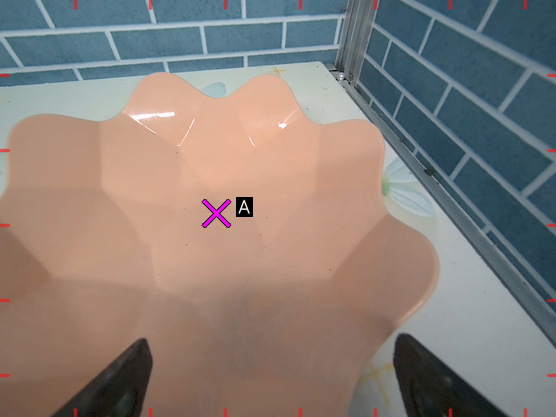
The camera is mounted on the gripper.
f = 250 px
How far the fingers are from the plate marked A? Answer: The fingertips are 13 cm from the plate marked A.
